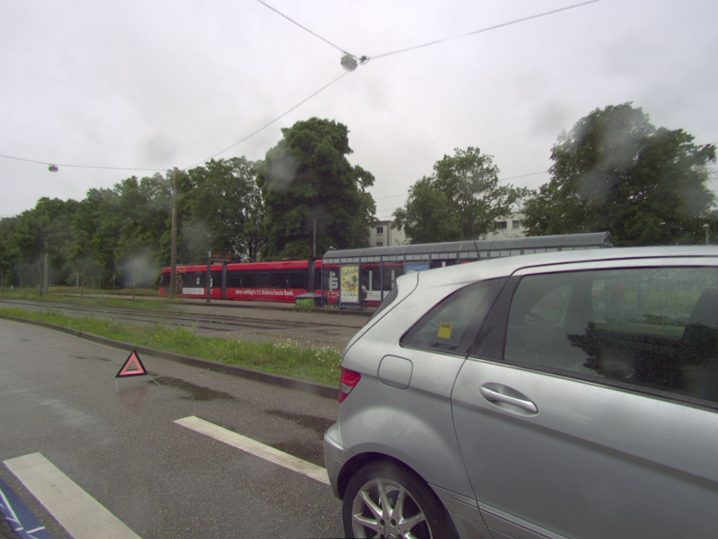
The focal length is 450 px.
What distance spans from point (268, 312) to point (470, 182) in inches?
1932

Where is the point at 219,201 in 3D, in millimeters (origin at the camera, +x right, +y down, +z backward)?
(-16218, -7705, -51839)

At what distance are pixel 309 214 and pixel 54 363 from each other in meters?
38.0

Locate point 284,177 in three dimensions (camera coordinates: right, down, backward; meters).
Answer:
(-8.13, -9.70, -48.61)

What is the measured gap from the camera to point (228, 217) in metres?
52.3

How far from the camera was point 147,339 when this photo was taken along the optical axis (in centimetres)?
1004

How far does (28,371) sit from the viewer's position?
7.26m

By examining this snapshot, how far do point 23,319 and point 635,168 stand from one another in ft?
149

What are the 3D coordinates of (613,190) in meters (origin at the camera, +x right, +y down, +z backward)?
(23.74, -7.18, -42.10)

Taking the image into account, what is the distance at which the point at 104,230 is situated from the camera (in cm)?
6993

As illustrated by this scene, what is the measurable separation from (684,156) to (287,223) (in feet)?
122

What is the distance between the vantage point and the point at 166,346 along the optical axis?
910 cm

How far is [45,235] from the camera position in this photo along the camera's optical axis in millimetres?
43254

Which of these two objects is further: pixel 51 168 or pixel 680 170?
pixel 680 170

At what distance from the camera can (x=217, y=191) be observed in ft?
187

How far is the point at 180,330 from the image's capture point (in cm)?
1088

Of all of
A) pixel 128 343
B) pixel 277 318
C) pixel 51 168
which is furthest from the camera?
pixel 51 168

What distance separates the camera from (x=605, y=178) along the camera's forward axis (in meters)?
40.5

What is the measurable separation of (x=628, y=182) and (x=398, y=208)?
76.7 ft

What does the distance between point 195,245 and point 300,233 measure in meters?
16.6

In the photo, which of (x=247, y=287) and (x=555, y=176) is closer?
(x=247, y=287)

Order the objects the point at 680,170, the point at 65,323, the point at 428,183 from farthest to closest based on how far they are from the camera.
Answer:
1. the point at 428,183
2. the point at 680,170
3. the point at 65,323

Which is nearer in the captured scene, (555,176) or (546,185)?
(555,176)
